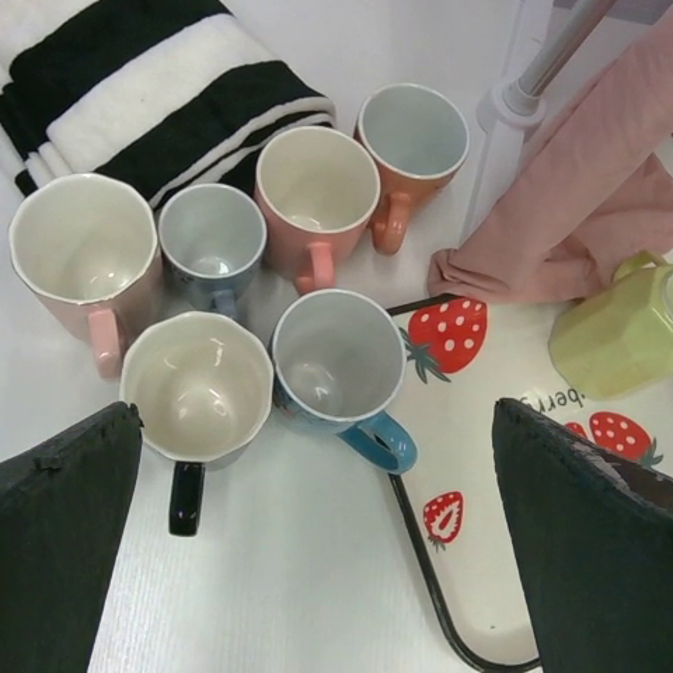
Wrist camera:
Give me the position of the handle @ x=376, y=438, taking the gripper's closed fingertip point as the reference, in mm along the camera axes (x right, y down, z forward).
(35, 43, 222)

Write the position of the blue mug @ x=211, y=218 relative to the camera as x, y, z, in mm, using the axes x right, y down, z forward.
(-75, -81, 408)

